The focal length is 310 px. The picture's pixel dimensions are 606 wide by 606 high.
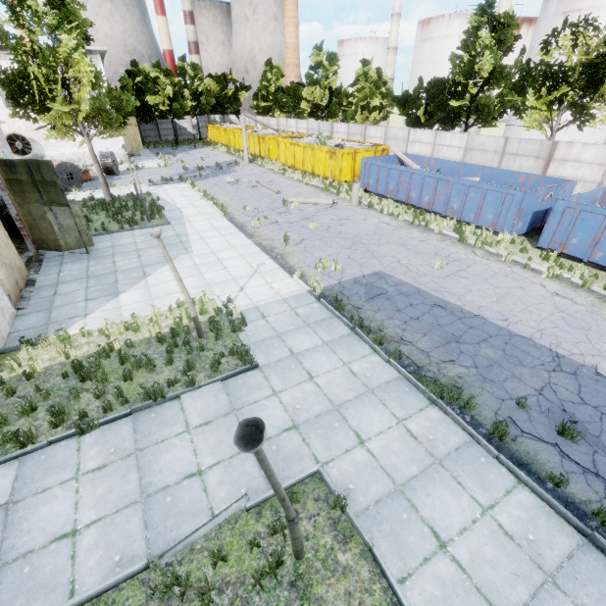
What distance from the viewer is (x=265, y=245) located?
590 inches

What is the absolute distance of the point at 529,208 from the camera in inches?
583

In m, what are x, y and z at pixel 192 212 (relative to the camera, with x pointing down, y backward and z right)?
(-5.65, -19.60, -6.88)

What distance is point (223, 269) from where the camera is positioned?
507 inches

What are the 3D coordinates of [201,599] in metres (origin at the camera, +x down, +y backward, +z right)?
(3.98, -4.16, -1.36)

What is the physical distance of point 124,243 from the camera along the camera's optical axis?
15289mm

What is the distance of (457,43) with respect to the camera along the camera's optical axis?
170ft

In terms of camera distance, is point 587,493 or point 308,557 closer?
point 308,557

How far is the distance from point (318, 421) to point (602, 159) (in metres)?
21.1

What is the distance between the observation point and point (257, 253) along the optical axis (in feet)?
46.6

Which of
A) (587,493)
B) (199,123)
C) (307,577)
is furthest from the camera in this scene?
(199,123)

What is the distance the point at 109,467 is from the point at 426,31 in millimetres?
72922

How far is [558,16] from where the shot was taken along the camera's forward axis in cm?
3889

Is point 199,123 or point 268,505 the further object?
point 199,123

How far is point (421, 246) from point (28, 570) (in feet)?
50.7

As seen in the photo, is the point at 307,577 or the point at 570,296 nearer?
the point at 307,577

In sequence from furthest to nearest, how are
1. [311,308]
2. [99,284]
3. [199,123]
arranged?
1. [199,123]
2. [99,284]
3. [311,308]

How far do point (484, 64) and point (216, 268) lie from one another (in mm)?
26852

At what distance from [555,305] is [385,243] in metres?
7.04

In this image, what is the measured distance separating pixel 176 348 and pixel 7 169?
11.1 meters

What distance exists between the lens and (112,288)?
38.0ft

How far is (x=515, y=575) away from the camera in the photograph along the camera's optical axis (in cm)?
449

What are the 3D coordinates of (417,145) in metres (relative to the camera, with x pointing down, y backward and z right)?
(-13.25, -26.60, 9.62)
